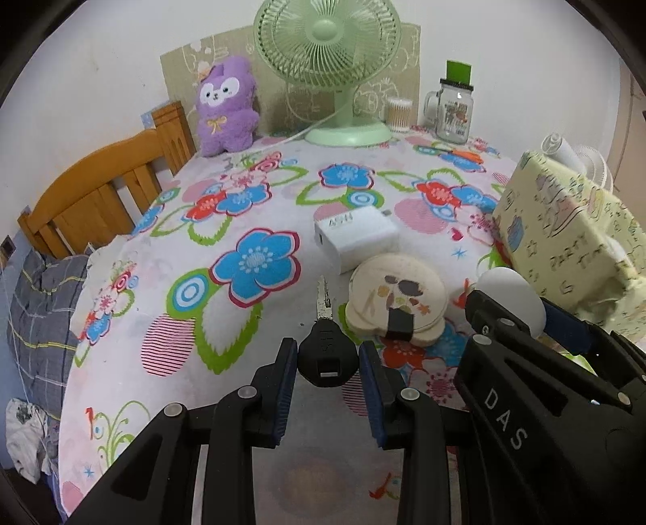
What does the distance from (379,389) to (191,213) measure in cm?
30.9

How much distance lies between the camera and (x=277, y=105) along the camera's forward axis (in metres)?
0.45

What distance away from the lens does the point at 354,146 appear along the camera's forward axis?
384 millimetres

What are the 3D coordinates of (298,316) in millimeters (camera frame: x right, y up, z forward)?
(-20, -25, 175)

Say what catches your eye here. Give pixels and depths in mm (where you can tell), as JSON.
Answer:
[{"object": "purple plush", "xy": [228, 109], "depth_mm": 365}, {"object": "glass mug jar", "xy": [454, 109]}, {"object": "wooden chair", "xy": [97, 198]}, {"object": "green desk fan", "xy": [329, 61]}, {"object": "beige bear-shaped compact", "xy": [398, 301], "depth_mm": 166}, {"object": "key", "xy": [326, 347], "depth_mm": 123}]

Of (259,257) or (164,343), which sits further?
(259,257)

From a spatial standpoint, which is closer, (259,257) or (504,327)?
(504,327)

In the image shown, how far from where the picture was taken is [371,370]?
3.70 inches

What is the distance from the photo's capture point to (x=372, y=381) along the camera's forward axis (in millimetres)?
87

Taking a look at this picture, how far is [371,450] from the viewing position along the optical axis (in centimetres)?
11.4

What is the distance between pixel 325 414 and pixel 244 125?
49.1 centimetres

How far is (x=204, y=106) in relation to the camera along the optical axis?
0.36m

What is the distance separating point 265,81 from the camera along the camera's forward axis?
40.3cm

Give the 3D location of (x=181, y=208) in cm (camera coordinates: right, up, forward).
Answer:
(-20.3, 10.4, 29.8)

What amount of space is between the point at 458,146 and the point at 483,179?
6.34 inches

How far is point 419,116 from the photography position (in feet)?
1.60

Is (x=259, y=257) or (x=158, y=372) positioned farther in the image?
(x=259, y=257)

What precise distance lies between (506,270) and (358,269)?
10.9 cm
